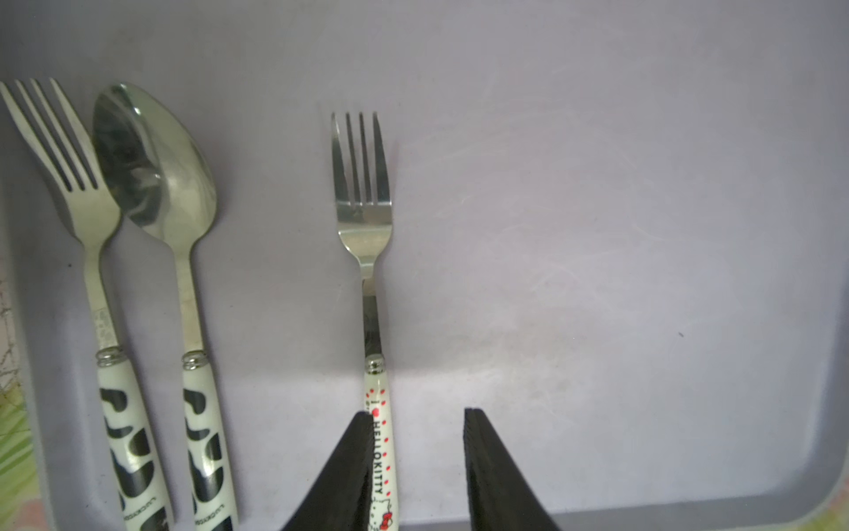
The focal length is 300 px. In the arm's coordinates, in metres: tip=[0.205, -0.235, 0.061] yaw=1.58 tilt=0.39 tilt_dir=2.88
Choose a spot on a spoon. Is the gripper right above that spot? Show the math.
Spoon: pixel (157, 179)
Going straight down, the gripper lands at: (410, 363)
Gap right in the picture: about -0.091 m
Gap up in the picture: about 0.076 m
Picture right, in the arm's axes = (cos(yaw), sin(yaw)) = (cos(1.58), sin(1.58)) = (-0.009, 1.000)
Picture up, in the arm's axes = (-sin(yaw), cos(yaw)) = (-1.000, -0.009)
Move = gap right * picture right + gap up * picture up = -0.091 * (-0.009, 1.000) + 0.076 * (-1.000, -0.009) = (-0.075, -0.092) m
Target = tip + move = (0.205, -0.235) + (-0.075, -0.092) = (0.130, -0.327) m
Distance to move = sqrt((-0.075)^2 + (-0.092)^2) = 0.119 m
Lined up (within 0.02 m)? 0.119 >= 0.02, so no
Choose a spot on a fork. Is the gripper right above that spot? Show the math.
Fork: pixel (89, 213)
Going straight down, the gripper lands at: (410, 363)
Gap right in the picture: about -0.127 m
Gap up in the picture: about 0.066 m
Picture right, in the arm's axes = (cos(yaw), sin(yaw)) = (cos(1.58), sin(1.58)) = (-0.009, 1.000)
Picture up, in the arm's axes = (-sin(yaw), cos(yaw)) = (-1.000, -0.009)
Move = gap right * picture right + gap up * picture up = -0.127 * (-0.009, 1.000) + 0.066 * (-1.000, -0.009) = (-0.065, -0.128) m
Target = tip + move = (0.205, -0.235) + (-0.065, -0.128) = (0.140, -0.363) m
Distance to move = sqrt((-0.065)^2 + (-0.128)^2) = 0.144 m
Lined up (within 0.02 m)? 0.144 >= 0.02, so no
